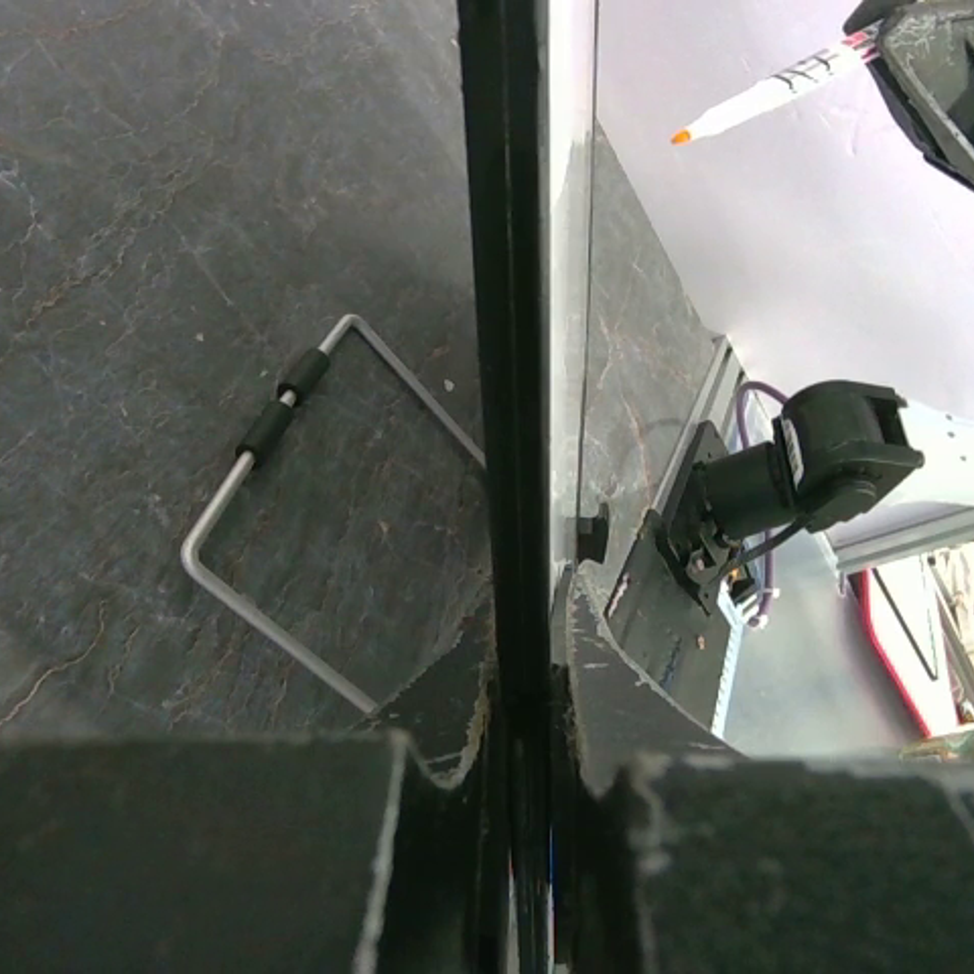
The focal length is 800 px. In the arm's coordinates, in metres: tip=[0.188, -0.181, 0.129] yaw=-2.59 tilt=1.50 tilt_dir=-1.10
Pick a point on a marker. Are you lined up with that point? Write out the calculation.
Marker: at (806, 76)
Spot straight below the gripper: (170, 728)
Gap right in the image ≈ 0.067 m
Gap up in the image ≈ 0.202 m
Image right, in the arm's axes = (cos(yaw), sin(yaw)) = (cos(-2.59), sin(-2.59)) = (-0.852, -0.524)
Image up, in the arm's axes = (-sin(yaw), cos(yaw)) = (0.524, -0.852)
Move = gap right * image right + gap up * image up = 0.067 * (-0.852, -0.524) + 0.202 * (0.524, -0.852) = (0.049, -0.207) m
Goal = tip + move = (0.188, -0.181) + (0.049, -0.207) = (0.237, -0.388) m
Distance to move = sqrt(0.049^2 + (-0.207)^2) = 0.213 m
Lined up (within 0.02 m)? 0.213 >= 0.02, so no
